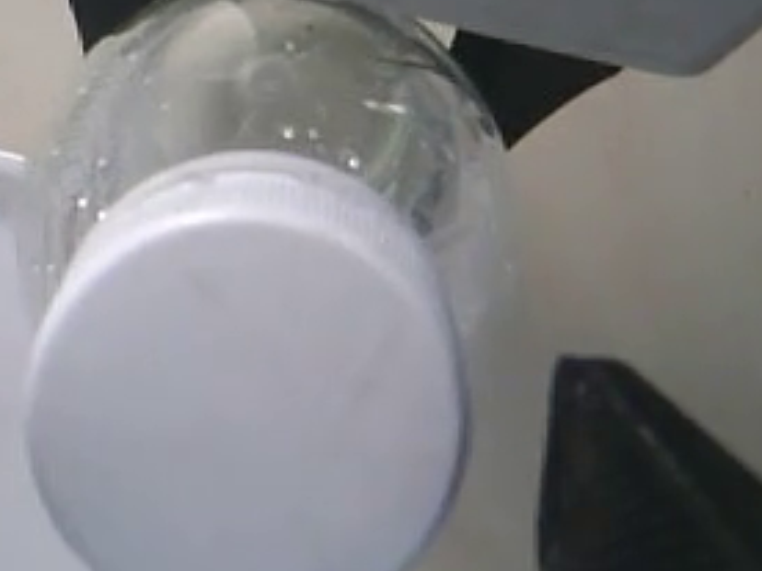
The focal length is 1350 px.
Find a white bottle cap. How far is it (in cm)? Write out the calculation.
Location: (247, 390)
Edges: (31, 393), (462, 393)
Span in the image = 462 − 31 = 431 px
Real span ≈ 3.8 cm
Depth = focal length × real span / span in the image = 1350 × 3.8 / 431 = 11.9 cm
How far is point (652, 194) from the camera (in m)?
0.33
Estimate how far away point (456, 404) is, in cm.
11.6
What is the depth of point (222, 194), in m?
0.12
